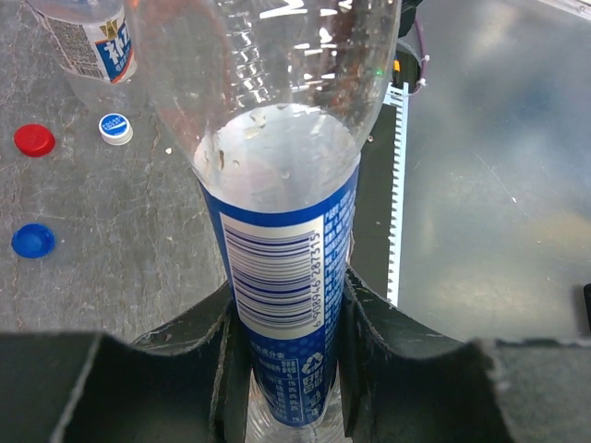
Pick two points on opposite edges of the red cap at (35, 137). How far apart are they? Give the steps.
Physical span ≈ 3.3 cm
Opposite edges: (35, 124), (35, 157)
Apparent span = 157 - 124 = 33 px
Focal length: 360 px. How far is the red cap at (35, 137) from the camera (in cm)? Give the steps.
Distance from the camera = focal length × physical span / apparent span = 360 × 3.3 / 33 = 36.0 cm
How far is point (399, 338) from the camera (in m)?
0.074
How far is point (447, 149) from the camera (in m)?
0.488
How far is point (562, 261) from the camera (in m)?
0.481
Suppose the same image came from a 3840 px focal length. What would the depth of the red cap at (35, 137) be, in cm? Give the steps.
Distance from the camera = focal length × physical span / apparent span = 3840 × 3.3 / 33 = 384.0 cm
